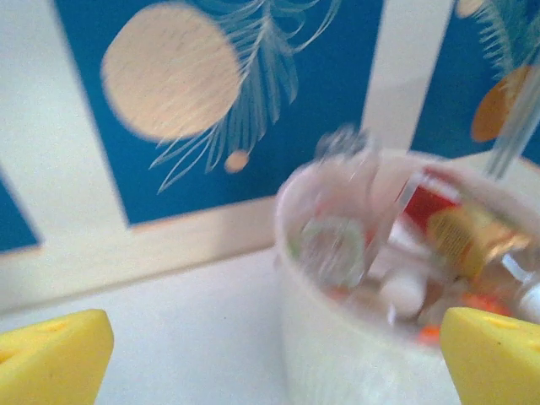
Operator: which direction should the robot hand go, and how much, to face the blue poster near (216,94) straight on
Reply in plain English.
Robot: To aim the arm at the blue poster near (216,94), jog it 0.080 m left and 0.006 m up.
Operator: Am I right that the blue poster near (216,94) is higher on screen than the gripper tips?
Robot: Yes.
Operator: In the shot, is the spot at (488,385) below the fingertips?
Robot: Yes.
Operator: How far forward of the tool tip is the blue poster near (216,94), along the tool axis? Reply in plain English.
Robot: Counting only the direction the gripper points, the blue poster near (216,94) is ahead of the jaw tips by 0.412 m.
